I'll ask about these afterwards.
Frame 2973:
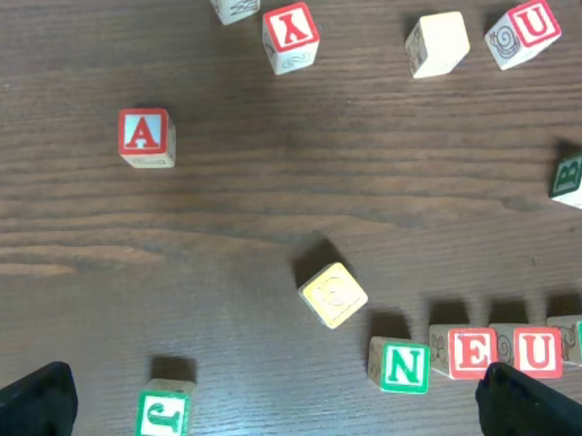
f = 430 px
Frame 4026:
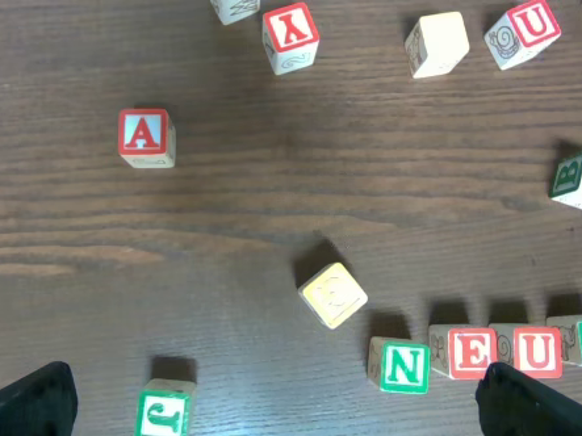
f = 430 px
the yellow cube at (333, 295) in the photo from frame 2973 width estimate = 3.2 centimetres
